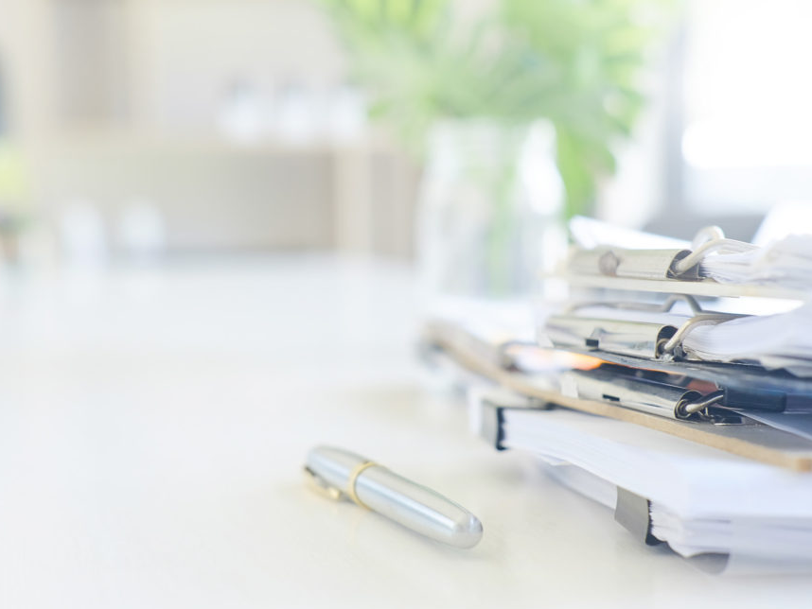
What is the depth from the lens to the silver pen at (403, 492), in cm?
39.0
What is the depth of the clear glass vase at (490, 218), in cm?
85.5
